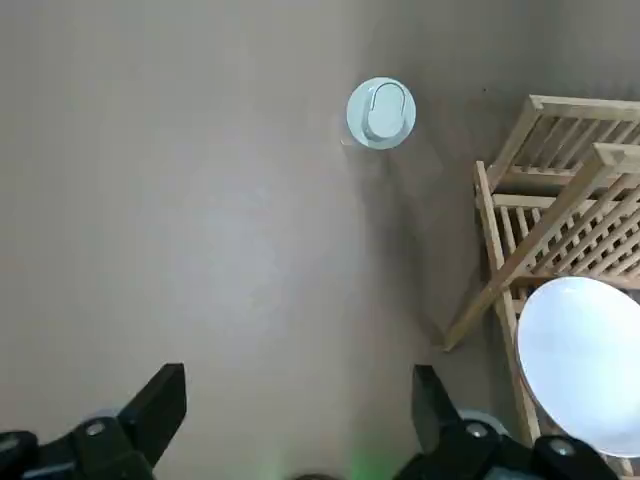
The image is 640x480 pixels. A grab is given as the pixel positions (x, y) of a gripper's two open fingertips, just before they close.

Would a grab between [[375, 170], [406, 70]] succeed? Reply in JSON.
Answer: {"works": true}

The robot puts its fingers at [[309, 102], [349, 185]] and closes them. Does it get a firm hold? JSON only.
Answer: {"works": false, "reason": "misses"}

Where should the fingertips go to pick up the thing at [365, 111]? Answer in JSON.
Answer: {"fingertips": [[355, 73], [399, 156]]}

